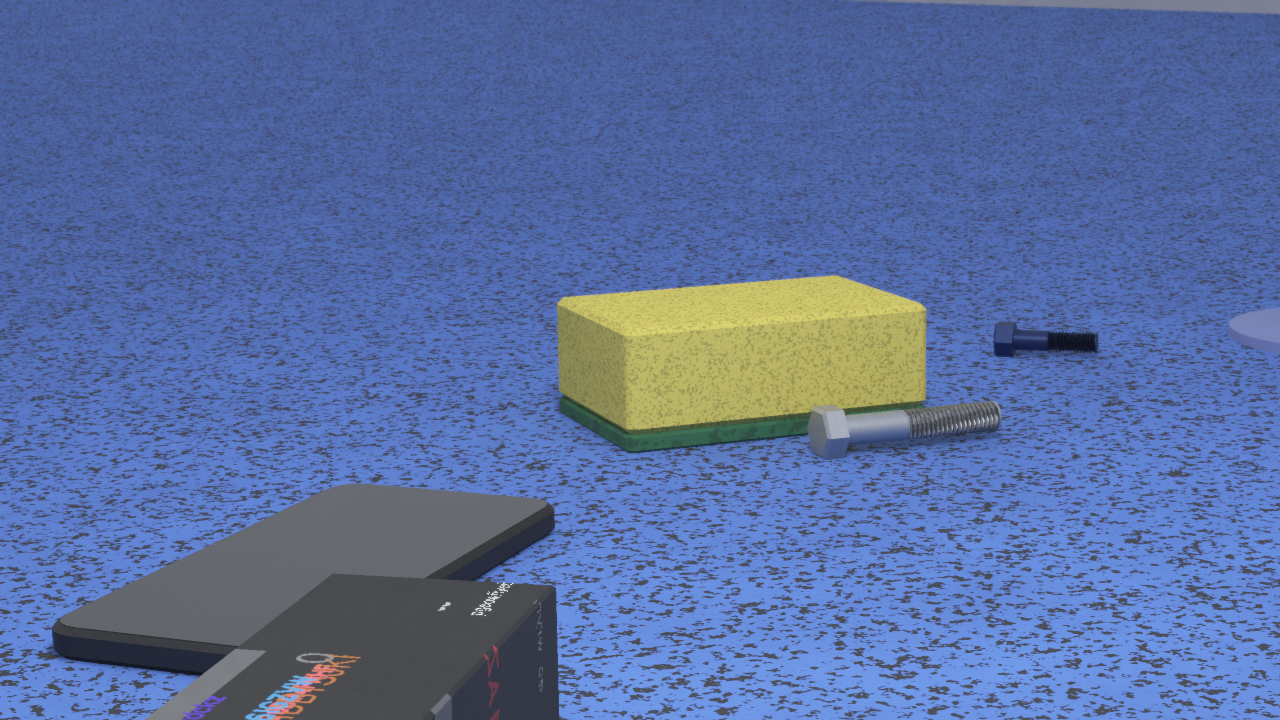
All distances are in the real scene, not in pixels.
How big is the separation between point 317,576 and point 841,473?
196mm

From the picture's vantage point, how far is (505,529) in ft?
2.164

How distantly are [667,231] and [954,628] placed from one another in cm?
69.4

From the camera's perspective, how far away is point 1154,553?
2.150 feet

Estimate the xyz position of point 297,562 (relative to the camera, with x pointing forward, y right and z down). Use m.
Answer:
(0.631, -0.089, 0.053)

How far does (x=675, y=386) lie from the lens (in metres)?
0.780

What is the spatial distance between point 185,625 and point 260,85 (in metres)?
1.720

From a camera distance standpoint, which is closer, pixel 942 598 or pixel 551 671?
pixel 551 671

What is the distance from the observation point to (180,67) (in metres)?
2.495

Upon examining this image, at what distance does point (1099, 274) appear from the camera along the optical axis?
3.647ft

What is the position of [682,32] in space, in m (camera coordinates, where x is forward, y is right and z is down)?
(2.924, 0.051, -0.395)

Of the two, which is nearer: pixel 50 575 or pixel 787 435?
pixel 50 575

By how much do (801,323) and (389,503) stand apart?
169 millimetres

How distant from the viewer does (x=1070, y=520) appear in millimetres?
690

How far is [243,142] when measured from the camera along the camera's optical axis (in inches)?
68.95

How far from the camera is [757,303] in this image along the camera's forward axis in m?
0.815

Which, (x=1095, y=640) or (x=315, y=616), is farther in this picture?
(x=1095, y=640)
